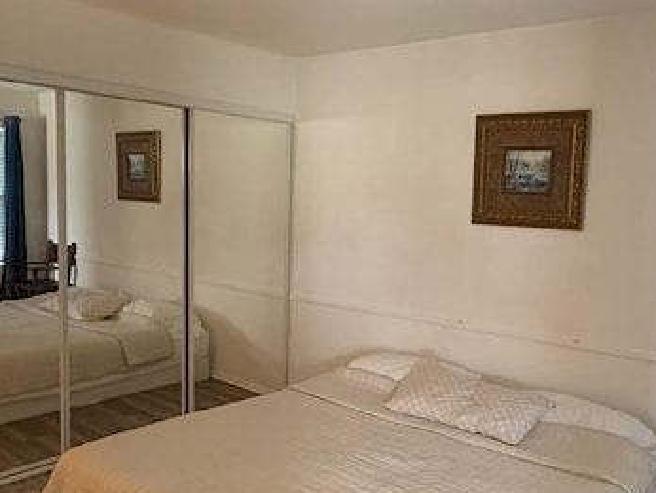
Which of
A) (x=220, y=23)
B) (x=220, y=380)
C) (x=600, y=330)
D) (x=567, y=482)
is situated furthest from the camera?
(x=220, y=380)

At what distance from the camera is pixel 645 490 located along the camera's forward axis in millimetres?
2406

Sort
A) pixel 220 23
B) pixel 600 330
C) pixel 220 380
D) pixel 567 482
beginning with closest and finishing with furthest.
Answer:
pixel 567 482
pixel 600 330
pixel 220 23
pixel 220 380

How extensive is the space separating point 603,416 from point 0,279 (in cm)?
307

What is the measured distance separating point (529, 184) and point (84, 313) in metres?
2.52

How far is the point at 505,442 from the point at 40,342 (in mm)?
2452

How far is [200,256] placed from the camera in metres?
4.11

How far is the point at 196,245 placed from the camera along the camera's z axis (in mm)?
4075

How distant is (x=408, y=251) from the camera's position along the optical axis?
155 inches

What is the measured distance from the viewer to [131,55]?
3.65m

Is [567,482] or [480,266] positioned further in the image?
[480,266]

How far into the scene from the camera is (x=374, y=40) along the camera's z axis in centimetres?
389

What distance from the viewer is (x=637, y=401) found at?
118 inches

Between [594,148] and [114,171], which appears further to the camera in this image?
[114,171]

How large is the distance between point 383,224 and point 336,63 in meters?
1.15

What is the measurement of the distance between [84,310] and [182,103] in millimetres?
1323

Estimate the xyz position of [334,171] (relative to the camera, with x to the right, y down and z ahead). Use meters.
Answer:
(0.05, -0.50, 4.36)

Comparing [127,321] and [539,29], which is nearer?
[539,29]

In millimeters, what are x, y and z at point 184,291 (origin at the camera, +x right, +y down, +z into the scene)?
(-883, 283, 4082)

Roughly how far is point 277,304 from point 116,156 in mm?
1552

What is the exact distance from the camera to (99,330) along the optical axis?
12.3 ft

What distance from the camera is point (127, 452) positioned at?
2608mm

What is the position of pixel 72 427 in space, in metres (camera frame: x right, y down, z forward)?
(-1.40, 1.01, 3.63)
